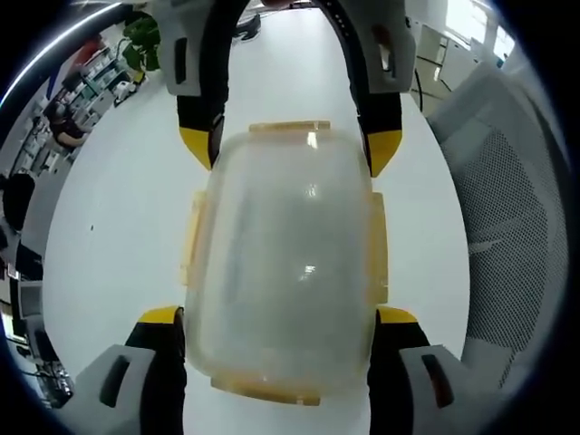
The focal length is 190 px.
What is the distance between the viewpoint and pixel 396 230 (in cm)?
16.4

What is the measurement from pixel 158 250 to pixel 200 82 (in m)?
0.197

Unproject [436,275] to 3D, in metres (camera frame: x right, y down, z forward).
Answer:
(0.149, 0.056, 0.140)

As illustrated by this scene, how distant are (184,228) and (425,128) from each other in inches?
13.93

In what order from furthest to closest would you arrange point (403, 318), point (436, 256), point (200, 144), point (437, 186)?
point (437, 186) → point (436, 256) → point (200, 144) → point (403, 318)

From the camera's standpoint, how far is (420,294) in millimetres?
138

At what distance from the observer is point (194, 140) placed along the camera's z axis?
10.0cm

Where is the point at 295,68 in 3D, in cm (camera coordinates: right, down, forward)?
(2.0, -29.6, 29.3)

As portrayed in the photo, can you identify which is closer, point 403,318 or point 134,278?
point 403,318

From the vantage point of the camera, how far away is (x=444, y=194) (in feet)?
0.550

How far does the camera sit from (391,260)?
155 millimetres

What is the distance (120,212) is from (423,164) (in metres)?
0.445

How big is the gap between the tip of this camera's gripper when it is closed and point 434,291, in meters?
0.150

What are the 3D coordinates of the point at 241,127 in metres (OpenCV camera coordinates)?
(-0.061, -0.127, 0.241)

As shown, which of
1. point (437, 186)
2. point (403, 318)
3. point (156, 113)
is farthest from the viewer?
point (156, 113)

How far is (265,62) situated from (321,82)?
0.175 m

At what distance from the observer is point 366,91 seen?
0.215 ft

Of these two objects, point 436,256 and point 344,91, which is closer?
point 436,256

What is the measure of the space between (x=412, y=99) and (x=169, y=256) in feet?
1.431

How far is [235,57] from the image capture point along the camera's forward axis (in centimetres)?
37.0

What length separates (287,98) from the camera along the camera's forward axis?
0.253 metres

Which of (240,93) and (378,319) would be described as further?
(240,93)

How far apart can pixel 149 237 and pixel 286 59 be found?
434 millimetres

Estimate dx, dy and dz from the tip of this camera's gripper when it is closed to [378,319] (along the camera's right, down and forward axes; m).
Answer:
(0.052, 0.003, -0.041)

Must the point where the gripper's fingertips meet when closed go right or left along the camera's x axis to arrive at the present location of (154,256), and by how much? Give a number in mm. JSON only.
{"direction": "left", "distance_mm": 156}

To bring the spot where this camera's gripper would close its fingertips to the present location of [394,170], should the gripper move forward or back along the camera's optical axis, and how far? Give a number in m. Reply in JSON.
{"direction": "forward", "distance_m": 0.062}

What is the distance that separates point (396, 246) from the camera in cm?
15.9
